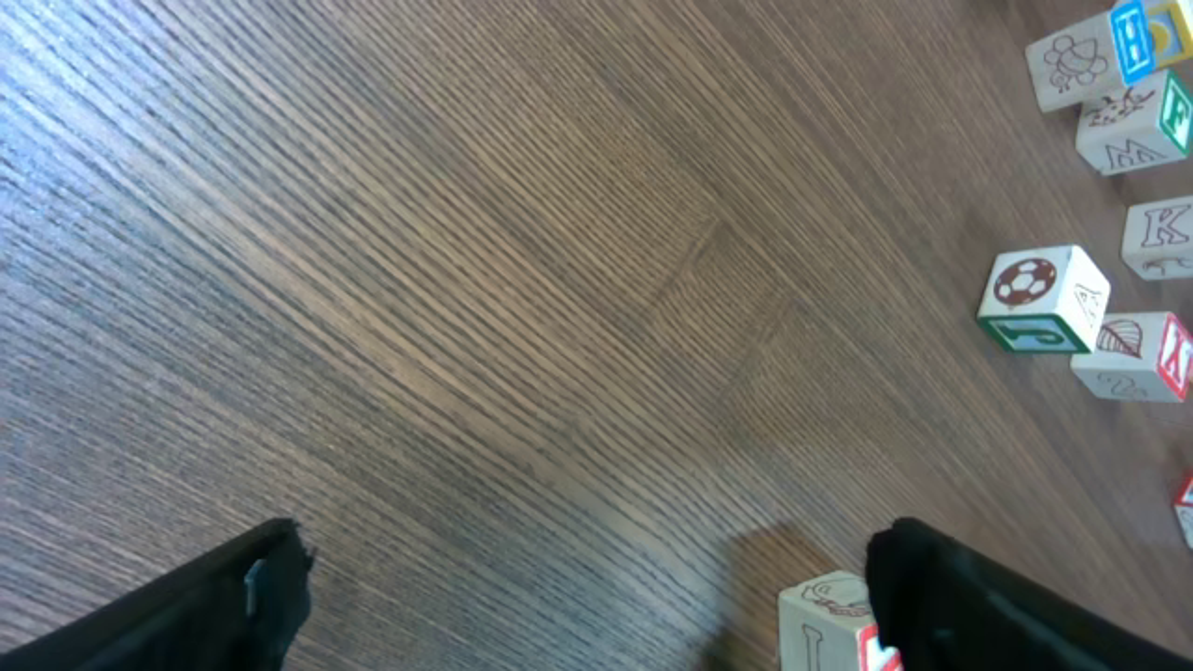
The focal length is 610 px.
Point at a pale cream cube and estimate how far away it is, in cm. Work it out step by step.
Position in the image: (1138, 364)
Edges: (1131, 314), (1131, 399)
Apparent span = 399 - 314 = 85 px
Actual span: about 3.9 cm
Distance from the camera = focal length * actual span / apparent span = 610 * 3.9 / 85 = 28.0 cm
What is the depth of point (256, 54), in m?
0.13
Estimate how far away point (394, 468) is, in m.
0.14
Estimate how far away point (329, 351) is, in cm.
13.2
